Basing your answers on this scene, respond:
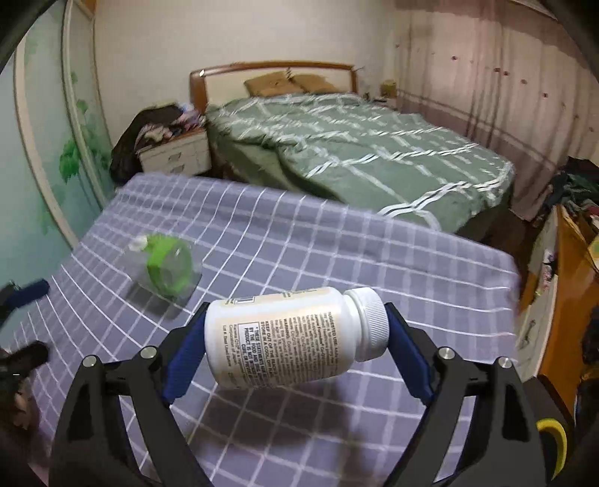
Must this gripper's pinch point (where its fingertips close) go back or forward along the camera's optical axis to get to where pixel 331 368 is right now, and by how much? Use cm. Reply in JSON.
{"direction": "back", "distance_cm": 3.8}

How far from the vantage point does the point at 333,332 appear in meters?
0.090

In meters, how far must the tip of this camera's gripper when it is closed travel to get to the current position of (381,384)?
0.093

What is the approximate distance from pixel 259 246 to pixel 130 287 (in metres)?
0.159

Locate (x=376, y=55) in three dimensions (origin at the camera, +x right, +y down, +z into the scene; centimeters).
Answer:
(107.4, -255.7, 216.8)

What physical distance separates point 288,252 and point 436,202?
57.6cm

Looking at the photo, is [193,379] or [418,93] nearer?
[193,379]

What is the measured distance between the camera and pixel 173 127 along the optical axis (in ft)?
4.845

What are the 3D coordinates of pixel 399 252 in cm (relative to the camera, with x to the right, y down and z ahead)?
(10.7, 0.8, 22.4)

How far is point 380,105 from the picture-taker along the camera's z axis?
8.271 feet

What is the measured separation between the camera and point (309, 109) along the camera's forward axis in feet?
5.228

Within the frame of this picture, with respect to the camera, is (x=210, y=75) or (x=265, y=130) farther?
(x=210, y=75)

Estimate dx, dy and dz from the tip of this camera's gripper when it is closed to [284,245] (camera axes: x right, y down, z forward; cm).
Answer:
(-1.5, -3.6, 12.1)

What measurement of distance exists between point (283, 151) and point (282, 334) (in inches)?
37.15

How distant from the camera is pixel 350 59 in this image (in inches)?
82.31

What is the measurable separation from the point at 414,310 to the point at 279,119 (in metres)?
1.525

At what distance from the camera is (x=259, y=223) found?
27.0 centimetres

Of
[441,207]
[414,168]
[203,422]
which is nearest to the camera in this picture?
[203,422]

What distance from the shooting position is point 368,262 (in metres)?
0.225

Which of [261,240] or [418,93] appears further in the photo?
[418,93]

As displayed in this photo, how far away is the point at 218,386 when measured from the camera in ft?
0.472

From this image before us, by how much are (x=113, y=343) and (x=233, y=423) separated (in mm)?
141

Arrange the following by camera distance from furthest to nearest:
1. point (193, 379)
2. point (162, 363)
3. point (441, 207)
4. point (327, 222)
point (441, 207), point (327, 222), point (193, 379), point (162, 363)

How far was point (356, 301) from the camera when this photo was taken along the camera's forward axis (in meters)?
0.101

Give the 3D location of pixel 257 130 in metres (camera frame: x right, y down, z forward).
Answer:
(-0.224, -0.644, 1.159)

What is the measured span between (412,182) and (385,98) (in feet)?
8.889

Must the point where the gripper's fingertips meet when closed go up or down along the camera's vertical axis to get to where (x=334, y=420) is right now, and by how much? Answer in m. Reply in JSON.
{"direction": "down", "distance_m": 0.086}
